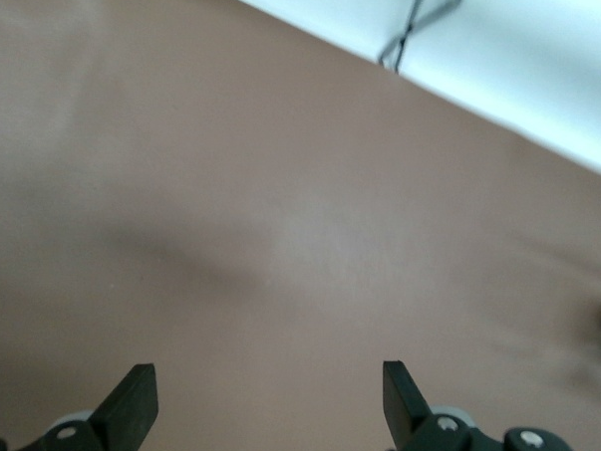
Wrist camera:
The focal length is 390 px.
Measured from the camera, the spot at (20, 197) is 0.437 metres away.
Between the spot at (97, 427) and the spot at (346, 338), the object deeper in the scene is the spot at (346, 338).
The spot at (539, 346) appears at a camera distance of 0.491 metres.
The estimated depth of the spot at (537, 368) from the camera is 0.490 metres.
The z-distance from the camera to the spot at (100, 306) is 0.444 metres.
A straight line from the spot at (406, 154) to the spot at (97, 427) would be 0.438 metres long.
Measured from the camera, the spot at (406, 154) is 0.477 metres away.
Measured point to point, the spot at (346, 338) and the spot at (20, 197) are 0.416 metres apart.
